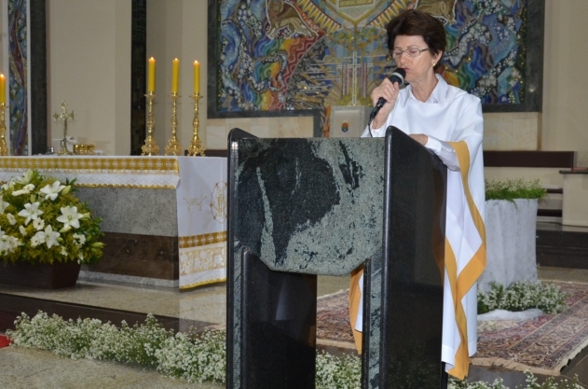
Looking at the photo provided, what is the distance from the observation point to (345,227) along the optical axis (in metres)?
2.01

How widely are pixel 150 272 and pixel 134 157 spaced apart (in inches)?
34.9

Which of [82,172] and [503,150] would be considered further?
[503,150]

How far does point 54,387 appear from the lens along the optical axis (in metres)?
3.55

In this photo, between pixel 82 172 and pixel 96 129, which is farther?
pixel 96 129

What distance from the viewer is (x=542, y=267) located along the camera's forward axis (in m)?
7.54

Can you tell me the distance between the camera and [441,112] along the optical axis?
2467 millimetres

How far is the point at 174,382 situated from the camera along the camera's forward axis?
12.0 ft

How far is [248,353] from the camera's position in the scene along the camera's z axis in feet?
7.19

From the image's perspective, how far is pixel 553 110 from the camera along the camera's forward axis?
30.2 ft

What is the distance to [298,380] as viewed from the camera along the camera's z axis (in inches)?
95.0

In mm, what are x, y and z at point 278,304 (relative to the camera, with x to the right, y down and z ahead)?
(-47, 329, 2317)

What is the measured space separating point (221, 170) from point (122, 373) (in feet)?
8.59

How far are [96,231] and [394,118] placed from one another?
12.7 ft

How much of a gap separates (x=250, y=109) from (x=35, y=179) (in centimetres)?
518

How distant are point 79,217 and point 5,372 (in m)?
2.07

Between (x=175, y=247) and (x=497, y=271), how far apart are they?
234cm

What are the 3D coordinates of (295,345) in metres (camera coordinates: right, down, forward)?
(0.01, 0.47, 2.40)

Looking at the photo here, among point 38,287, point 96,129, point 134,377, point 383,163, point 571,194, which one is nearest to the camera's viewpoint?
point 383,163

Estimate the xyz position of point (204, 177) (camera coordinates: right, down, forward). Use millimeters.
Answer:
(-690, -128, 6005)

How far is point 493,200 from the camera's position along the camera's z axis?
5.20 m

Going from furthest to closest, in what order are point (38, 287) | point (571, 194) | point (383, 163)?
point (571, 194)
point (38, 287)
point (383, 163)

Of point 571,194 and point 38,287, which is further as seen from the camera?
point 571,194
